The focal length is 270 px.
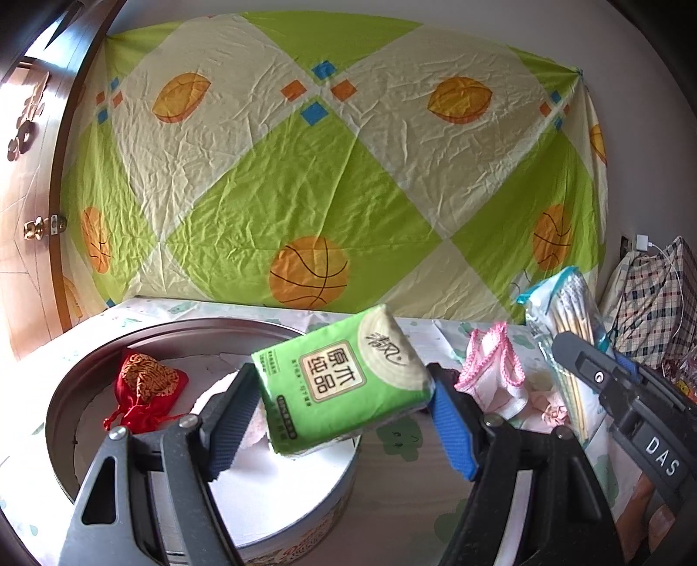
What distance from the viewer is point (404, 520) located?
0.135 m

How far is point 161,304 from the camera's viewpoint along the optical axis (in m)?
0.491

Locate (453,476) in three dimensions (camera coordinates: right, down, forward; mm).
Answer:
(94, 150, 171)

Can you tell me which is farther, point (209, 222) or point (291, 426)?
point (209, 222)

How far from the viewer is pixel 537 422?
22.1 centimetres

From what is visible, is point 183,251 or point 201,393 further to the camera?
point 183,251

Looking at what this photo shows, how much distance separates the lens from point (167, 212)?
43.1cm

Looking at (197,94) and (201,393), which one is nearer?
(201,393)

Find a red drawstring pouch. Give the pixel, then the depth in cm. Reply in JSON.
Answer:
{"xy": [146, 385], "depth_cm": 18.9}

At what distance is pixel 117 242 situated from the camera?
17.41 inches

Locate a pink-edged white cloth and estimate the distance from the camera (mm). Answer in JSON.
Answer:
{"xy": [492, 370], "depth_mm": 217}

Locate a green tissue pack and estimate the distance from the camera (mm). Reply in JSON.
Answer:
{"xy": [344, 388], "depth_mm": 98}

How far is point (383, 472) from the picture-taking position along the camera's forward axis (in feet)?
0.596

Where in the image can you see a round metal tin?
(65, 392)

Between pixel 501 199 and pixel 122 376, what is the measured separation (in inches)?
25.29

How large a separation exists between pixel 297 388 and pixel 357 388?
0.077 feet

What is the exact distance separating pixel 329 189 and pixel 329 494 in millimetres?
429

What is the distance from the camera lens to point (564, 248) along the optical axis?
0.462m

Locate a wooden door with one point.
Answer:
(31, 196)

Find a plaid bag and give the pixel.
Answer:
(658,305)

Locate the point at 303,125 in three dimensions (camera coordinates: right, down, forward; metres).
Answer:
(-0.065, -0.301, 0.390)

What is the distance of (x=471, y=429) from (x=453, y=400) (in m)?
0.016

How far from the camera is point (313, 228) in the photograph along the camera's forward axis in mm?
449
